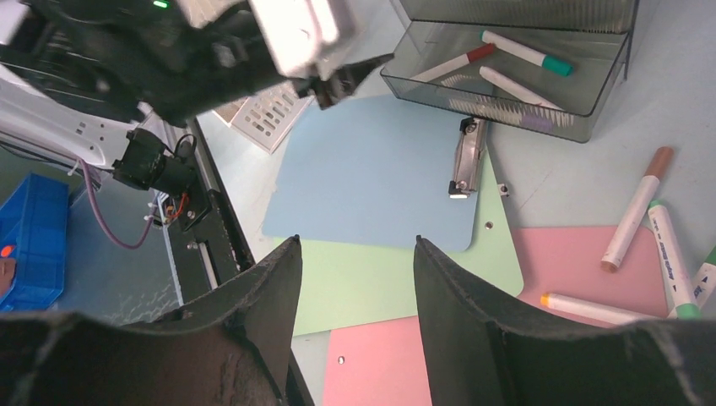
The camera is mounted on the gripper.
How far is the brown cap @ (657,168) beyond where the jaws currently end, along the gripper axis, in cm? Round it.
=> The axial distance from the jaws to the brown cap @ (657,168) is 14 cm.
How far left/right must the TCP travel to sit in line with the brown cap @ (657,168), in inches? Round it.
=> Relative to the jaws, the side-to-side position of the brown cap @ (657,168) is 10 in right.
